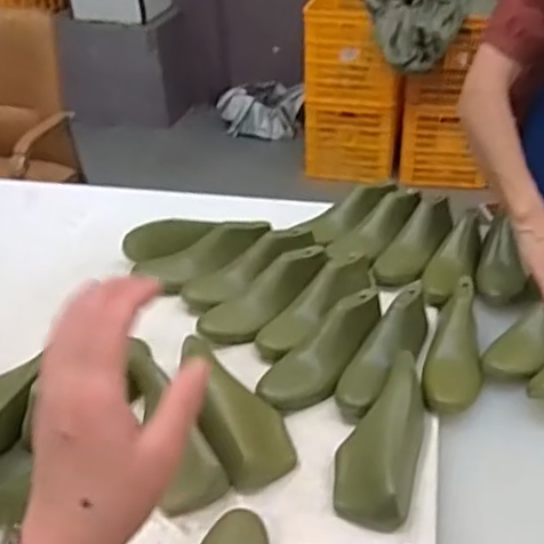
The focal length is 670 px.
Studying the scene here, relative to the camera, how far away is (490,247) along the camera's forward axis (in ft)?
3.670

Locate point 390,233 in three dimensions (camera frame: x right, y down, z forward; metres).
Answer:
(0.209, -0.060, 1.156)

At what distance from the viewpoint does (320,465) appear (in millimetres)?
779

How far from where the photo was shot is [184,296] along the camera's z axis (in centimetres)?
106.4

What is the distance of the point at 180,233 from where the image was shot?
1.149 m

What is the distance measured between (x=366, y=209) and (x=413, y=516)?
63.9cm

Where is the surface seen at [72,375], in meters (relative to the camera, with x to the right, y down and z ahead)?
(-0.094, 0.051, 0.324)

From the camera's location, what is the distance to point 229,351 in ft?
3.148

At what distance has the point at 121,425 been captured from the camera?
30.4 centimetres

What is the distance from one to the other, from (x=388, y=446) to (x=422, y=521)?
0.298 ft

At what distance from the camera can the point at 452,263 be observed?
1.067 metres

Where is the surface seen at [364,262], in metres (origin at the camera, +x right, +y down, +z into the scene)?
(0.147, -0.010, 1.044)

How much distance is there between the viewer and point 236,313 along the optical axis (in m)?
1.010

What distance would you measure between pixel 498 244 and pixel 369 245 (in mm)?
217

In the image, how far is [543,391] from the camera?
80.0cm
